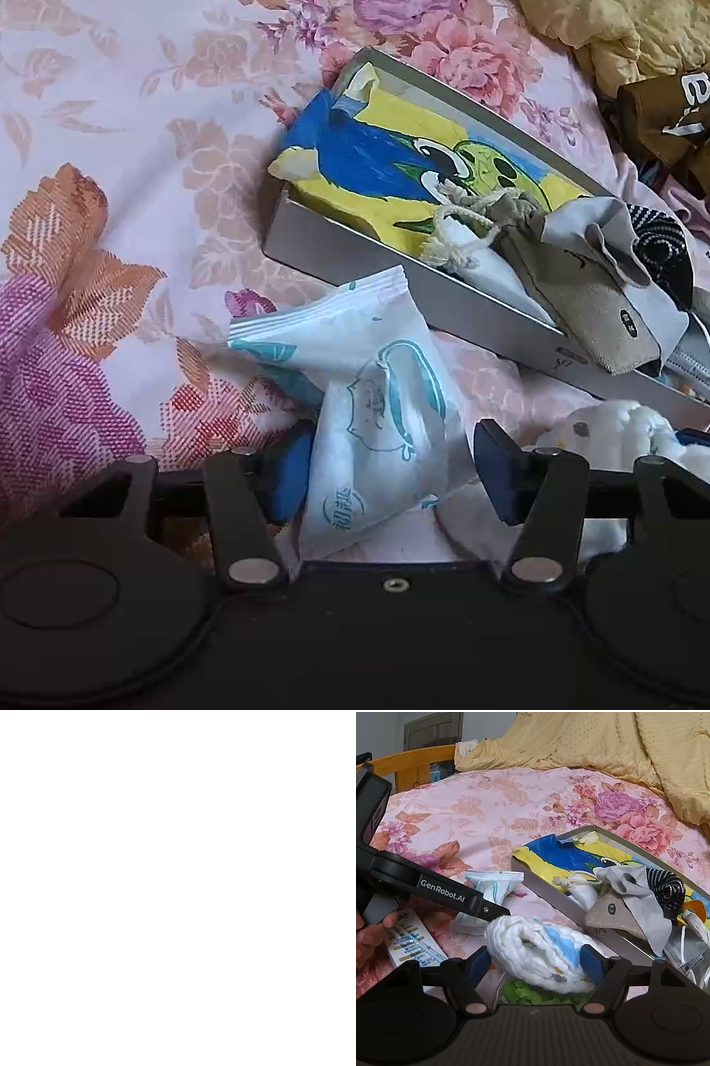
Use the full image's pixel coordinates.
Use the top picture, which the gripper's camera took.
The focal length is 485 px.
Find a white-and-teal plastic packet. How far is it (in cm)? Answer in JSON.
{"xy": [378, 407], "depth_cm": 13.7}
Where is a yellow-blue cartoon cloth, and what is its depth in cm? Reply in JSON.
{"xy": [392, 155], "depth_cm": 33.4}
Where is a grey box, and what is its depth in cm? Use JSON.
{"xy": [485, 327], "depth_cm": 23.9}
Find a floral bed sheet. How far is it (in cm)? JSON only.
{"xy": [69, 96], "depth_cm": 13.8}
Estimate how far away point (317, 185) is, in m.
0.209
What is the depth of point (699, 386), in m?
0.275
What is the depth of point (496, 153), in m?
0.418
